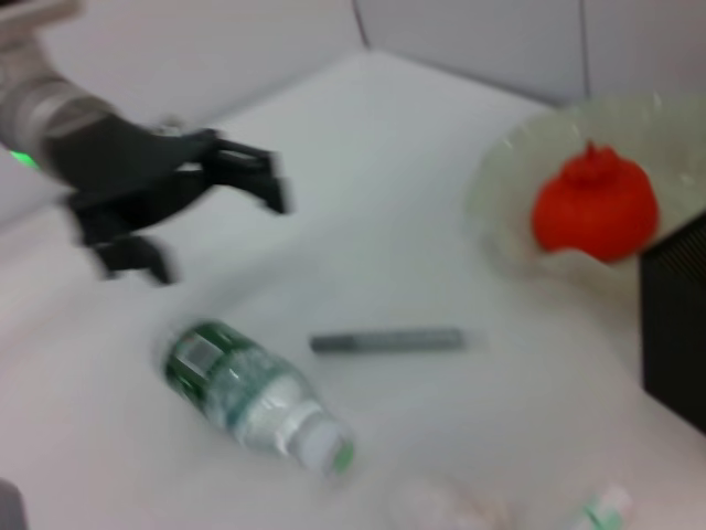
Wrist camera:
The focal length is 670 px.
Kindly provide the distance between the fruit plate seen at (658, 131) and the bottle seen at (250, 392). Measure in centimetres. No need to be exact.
About 37 centimetres apart.
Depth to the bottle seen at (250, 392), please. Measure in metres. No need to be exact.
Roughly 0.42 metres.
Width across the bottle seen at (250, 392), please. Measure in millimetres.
Close to 56 millimetres.
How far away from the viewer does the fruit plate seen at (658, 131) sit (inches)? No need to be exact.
Approximately 21 inches.
